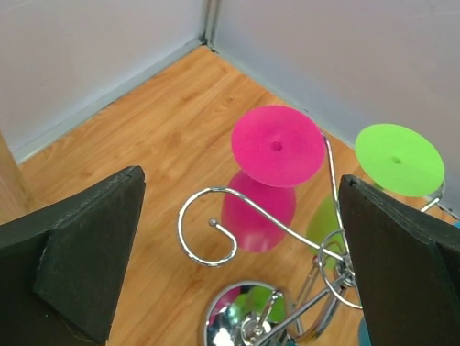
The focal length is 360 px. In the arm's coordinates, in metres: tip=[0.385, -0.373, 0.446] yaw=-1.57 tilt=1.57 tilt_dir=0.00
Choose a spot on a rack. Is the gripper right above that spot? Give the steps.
Rack: pixel (235, 325)
Where the gripper would land: below the picture
Offset right in the picture ≈ 0.068 m
Offset up in the picture ≈ 0.033 m
Picture right, in the arm's axes = (cos(yaw), sin(yaw)) = (cos(-1.57), sin(-1.57)) = (0.001, -1.000)
Picture up, in the arm's axes = (-sin(yaw), cos(yaw)) = (1.000, 0.001)
Move = offset right * picture right + offset up * picture up = 0.068 * (0.001, -1.000) + 0.033 * (1.000, 0.001) = (0.033, -0.068) m
New position = tip + move = (0.385, -0.373) + (0.033, -0.068) = (0.418, -0.441) m
Length of the move = sqrt(0.033^2 + (-0.068)^2) = 0.076 m
Lined up (within 0.02 m)? 0.076 >= 0.02, so no
